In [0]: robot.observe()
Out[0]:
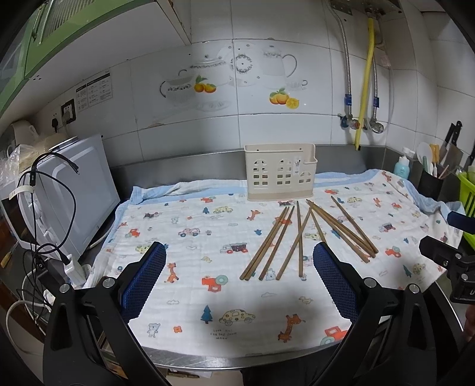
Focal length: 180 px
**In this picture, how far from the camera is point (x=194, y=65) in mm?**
435 mm

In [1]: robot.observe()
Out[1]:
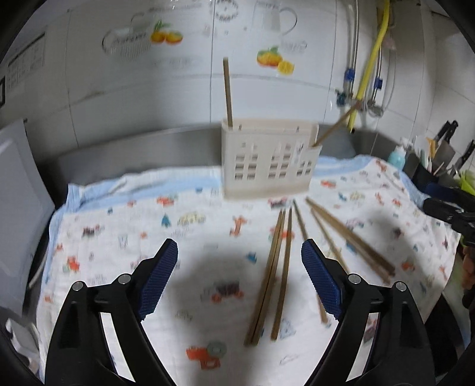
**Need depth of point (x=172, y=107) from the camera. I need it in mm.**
338 mm

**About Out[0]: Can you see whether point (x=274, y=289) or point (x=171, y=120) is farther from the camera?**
Point (x=171, y=120)

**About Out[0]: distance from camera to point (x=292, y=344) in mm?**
173 mm

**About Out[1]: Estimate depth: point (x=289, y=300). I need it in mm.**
201 mm

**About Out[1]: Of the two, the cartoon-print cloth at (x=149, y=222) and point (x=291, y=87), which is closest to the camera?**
The cartoon-print cloth at (x=149, y=222)

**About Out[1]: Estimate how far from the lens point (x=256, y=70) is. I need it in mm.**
341 mm

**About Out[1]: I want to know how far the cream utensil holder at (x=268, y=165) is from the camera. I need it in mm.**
317 mm

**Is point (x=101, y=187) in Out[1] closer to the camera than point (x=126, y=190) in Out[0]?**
Yes

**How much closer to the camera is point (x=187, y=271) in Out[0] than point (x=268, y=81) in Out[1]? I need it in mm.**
61 mm

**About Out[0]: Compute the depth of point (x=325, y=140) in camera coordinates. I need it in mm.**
587 mm

